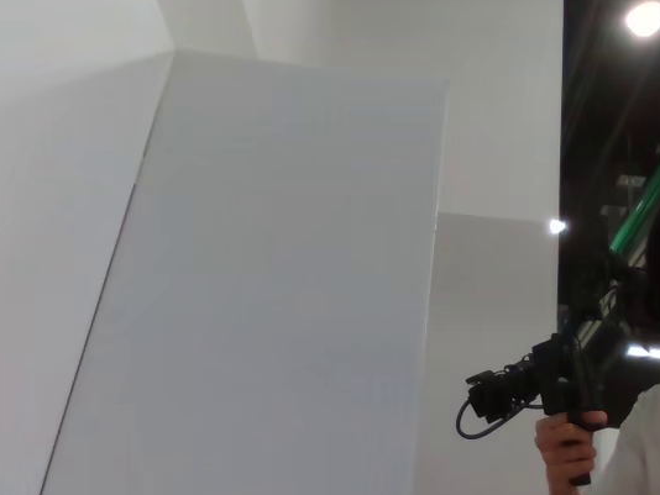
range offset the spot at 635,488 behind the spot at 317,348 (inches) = 11.1
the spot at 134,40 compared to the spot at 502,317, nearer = spot at 134,40
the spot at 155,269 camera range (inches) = 34.2
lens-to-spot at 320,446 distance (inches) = 30.5
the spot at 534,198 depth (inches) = 81.6
